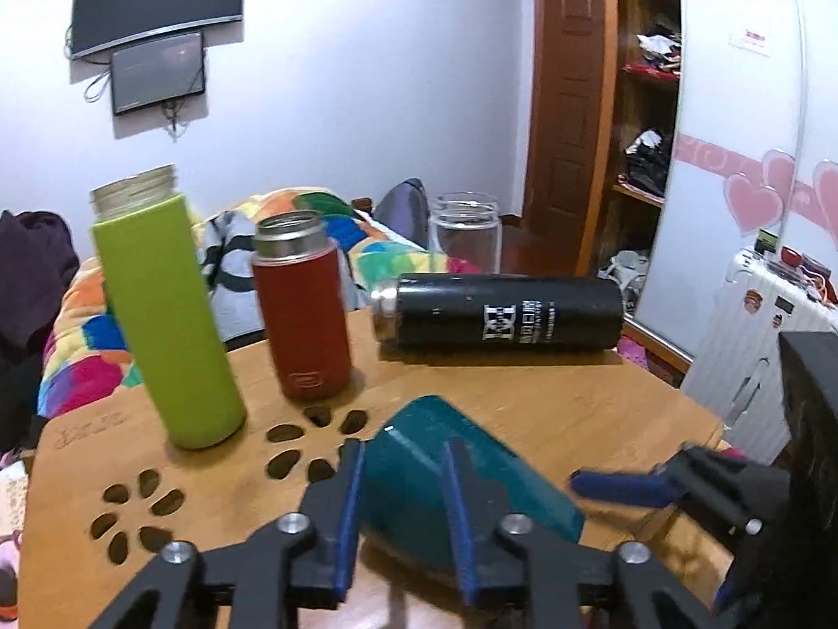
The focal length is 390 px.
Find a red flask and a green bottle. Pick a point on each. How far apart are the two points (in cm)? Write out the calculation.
Red flask: pixel (296, 264), depth ~ 22.4 cm
Green bottle: pixel (155, 284), depth ~ 17.9 cm
Gap in the image plane ~ 7.3 cm
Depth gap = 22.4 - 17.9 = 4.5 cm
Distance = sqrt(gap in the image plane**2 + depth gap**2) = sqrt(7.3**2 + 4.5**2) = 8.6 cm
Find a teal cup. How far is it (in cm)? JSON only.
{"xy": [401, 507], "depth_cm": 13.8}
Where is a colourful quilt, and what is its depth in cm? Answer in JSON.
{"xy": [88, 361], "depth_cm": 45.6}
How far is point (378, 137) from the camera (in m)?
1.754
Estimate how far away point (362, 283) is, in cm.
67.7
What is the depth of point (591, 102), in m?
1.693
